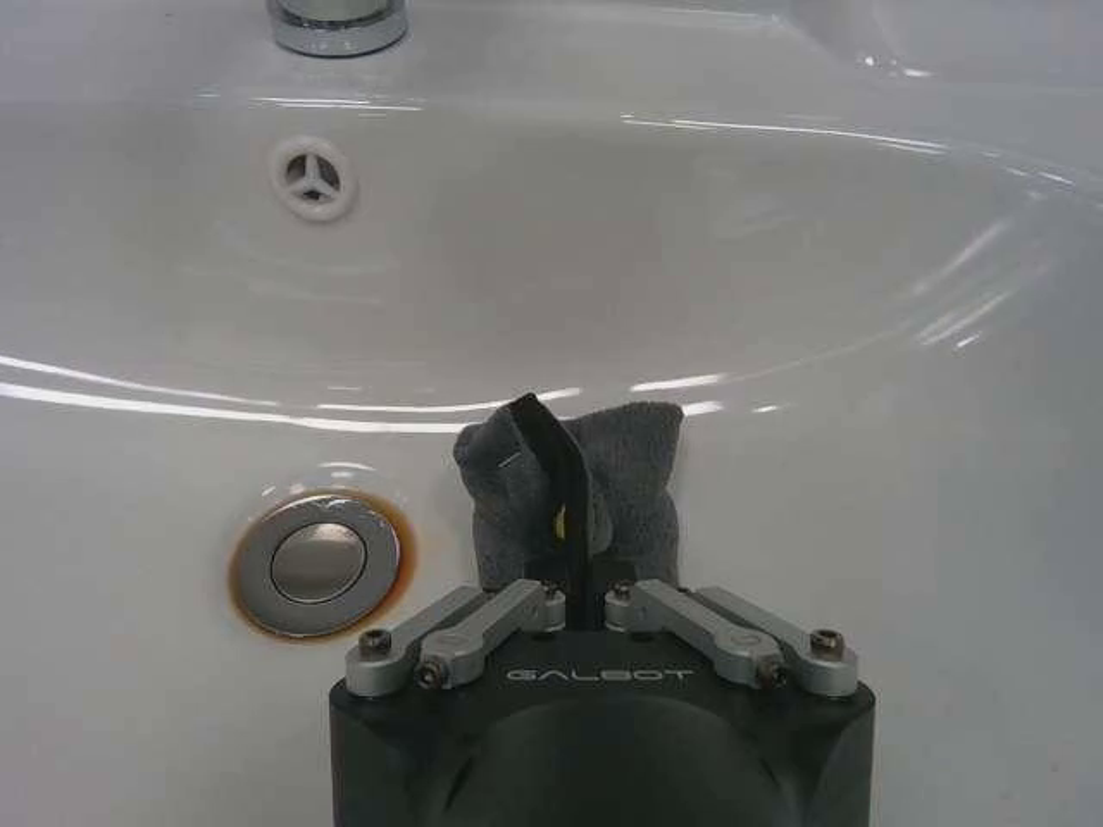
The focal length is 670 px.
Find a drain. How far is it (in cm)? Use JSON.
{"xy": [317, 565], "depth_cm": 25.0}
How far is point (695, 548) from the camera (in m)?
0.25
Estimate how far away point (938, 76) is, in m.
0.25
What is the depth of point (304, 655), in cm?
22.8
